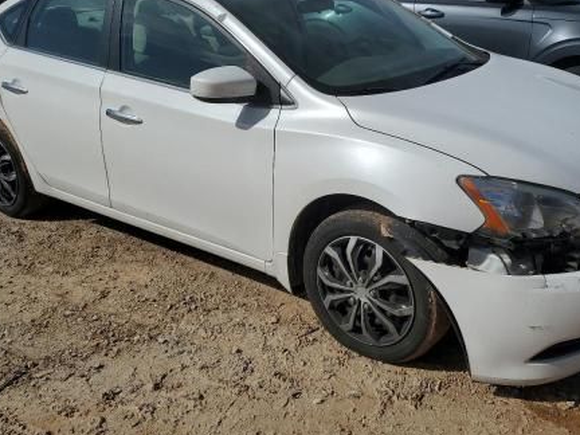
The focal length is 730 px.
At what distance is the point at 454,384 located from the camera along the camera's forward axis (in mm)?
2998

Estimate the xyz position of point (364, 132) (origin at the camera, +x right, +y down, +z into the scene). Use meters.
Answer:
(0.30, -0.35, 2.95)

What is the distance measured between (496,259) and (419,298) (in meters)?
0.36

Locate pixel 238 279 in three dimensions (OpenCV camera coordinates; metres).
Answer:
(-0.28, 0.33, 3.96)

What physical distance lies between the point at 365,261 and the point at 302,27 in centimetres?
129

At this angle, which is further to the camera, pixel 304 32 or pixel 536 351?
pixel 304 32

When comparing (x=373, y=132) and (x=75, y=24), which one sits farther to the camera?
(x=75, y=24)

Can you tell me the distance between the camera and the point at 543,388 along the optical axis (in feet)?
9.69

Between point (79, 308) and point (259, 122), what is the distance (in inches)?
54.5

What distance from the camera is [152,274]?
408 cm

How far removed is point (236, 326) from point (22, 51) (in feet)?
7.53

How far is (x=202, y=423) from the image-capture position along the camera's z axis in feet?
9.30

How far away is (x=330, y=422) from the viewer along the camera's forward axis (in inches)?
111

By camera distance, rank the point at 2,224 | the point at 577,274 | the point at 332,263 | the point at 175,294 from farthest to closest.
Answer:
the point at 2,224, the point at 175,294, the point at 332,263, the point at 577,274

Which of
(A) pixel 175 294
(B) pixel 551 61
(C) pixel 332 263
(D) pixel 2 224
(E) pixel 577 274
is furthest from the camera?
(B) pixel 551 61

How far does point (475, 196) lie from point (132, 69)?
2.03 m

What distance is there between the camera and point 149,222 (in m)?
3.93

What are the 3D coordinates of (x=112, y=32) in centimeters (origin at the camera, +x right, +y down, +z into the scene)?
(-97, -100, 394)

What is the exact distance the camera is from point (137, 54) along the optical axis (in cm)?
382

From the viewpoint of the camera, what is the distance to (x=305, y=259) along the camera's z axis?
10.5ft

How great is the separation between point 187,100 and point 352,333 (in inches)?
53.7

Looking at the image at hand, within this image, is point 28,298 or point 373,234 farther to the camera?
point 28,298

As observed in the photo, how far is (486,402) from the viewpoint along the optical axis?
9.50ft
